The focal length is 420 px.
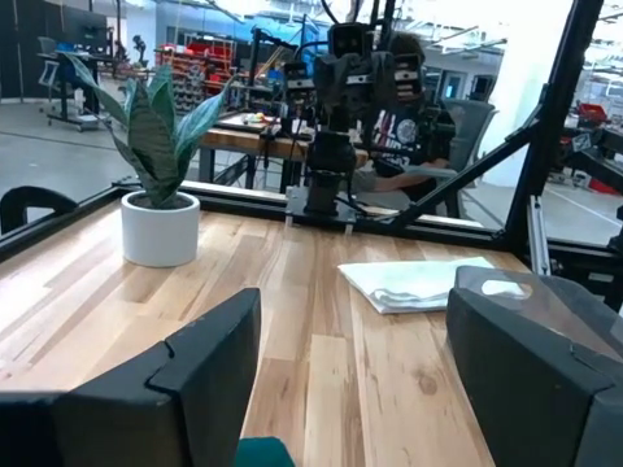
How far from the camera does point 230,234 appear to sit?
0.680 m

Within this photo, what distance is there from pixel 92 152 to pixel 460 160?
4014mm

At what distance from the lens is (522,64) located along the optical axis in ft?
14.088

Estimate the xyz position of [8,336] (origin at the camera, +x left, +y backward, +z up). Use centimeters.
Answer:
(26.6, -37.3, -9.1)

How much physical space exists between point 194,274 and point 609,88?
5.163 meters

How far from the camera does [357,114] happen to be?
0.596 m

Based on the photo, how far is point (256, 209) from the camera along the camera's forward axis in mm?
780

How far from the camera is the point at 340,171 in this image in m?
0.735

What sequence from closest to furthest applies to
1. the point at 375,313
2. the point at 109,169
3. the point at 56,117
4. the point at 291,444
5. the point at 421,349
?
1. the point at 291,444
2. the point at 421,349
3. the point at 375,313
4. the point at 109,169
5. the point at 56,117

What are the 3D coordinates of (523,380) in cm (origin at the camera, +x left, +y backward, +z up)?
(-3.8, -7.3, -2.6)

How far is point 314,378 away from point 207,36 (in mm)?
4745

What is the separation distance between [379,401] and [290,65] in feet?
1.368

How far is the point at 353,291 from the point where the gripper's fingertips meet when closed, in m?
0.441

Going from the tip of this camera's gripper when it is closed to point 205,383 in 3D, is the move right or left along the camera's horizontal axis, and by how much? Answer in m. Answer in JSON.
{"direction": "left", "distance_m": 0.031}

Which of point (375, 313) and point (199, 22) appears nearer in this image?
point (375, 313)

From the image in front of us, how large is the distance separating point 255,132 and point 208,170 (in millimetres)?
266

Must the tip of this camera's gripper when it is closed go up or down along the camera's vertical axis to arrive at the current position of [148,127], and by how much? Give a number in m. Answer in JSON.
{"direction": "up", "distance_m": 0.138}

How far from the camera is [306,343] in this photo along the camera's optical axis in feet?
1.390

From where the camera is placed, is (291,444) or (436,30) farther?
(436,30)

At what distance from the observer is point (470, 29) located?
443.5 cm

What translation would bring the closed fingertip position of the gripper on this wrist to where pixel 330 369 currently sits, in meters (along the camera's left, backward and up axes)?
(-0.004, -0.279, -0.106)

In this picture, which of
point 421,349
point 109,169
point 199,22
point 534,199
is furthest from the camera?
point 199,22

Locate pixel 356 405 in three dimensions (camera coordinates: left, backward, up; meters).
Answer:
(-0.038, -0.347, -0.143)

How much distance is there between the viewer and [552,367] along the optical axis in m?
0.065

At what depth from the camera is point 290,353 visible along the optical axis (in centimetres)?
40.4

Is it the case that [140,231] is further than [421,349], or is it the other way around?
[140,231]

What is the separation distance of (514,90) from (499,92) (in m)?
0.154
